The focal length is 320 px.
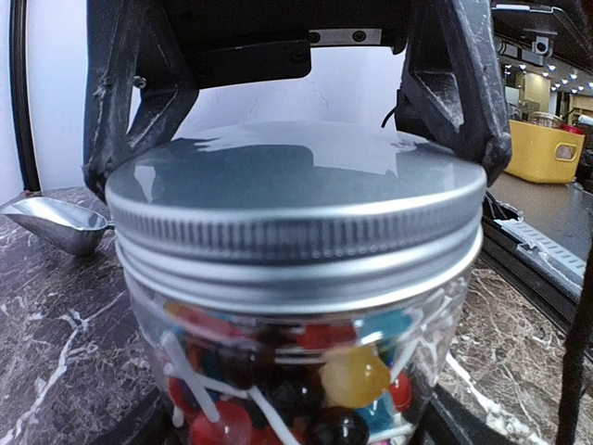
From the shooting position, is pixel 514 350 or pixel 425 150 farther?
pixel 514 350

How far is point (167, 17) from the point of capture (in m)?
0.095

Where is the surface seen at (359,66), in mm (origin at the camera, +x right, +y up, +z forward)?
(143, 316, 575)

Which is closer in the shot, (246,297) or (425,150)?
(246,297)

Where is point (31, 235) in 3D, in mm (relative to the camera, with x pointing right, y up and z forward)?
(-326, -14, 313)

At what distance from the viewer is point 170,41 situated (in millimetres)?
98

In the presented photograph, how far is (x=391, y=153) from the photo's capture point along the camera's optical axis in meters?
0.068

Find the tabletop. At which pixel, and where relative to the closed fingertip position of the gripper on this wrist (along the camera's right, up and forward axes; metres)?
[46,344], offset (-0.162, -0.025, 0.065)

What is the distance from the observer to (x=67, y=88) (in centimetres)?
51.8

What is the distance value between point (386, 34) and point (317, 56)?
510 millimetres

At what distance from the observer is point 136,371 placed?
5.93 inches

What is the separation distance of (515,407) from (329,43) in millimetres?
198

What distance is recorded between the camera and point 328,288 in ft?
0.143

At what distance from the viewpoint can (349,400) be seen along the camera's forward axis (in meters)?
0.050

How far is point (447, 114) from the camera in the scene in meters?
0.079

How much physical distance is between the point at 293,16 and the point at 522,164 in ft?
2.080

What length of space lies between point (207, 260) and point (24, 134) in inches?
30.24

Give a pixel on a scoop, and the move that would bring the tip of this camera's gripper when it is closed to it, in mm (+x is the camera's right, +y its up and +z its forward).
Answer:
[56, 223], offset (-211, 54, 140)
